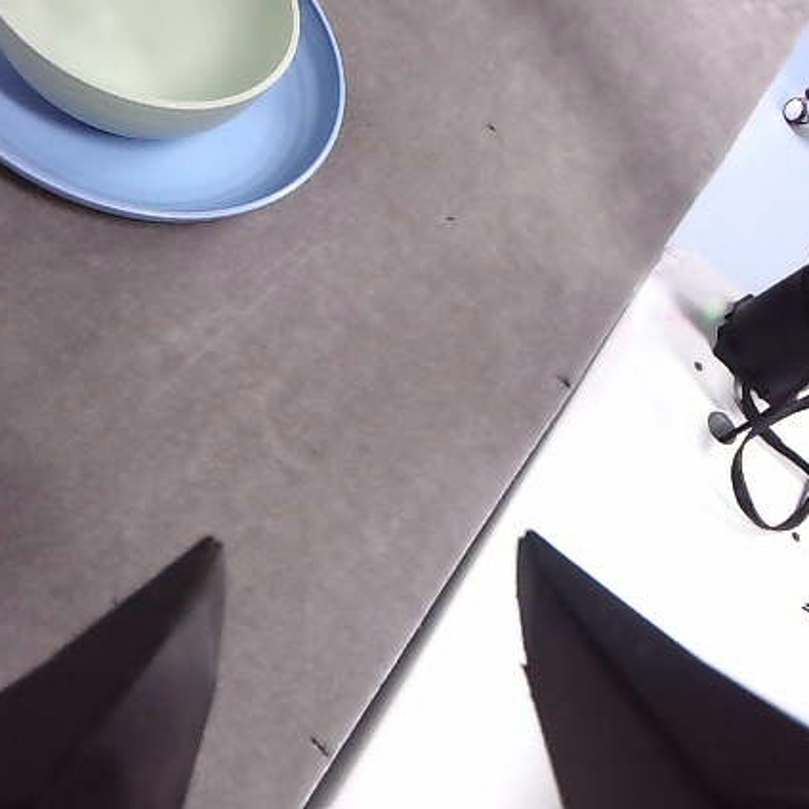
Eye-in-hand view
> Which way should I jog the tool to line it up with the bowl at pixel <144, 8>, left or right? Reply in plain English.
Relative to the gripper, the bowl at pixel <144, 8> is on the left.
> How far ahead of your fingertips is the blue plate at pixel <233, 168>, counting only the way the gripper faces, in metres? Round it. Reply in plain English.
In the gripper's forward direction, the gap from the tips to the blue plate at pixel <233, 168> measures 0.31 metres.
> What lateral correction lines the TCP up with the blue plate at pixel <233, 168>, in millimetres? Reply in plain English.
The off-center distance of the blue plate at pixel <233, 168> from the gripper centerline is 67 millimetres left.
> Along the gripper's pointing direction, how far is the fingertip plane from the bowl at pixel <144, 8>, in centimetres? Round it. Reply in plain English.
The gripper's remaining advance to be level with the bowl at pixel <144, 8> is 36 centimetres.
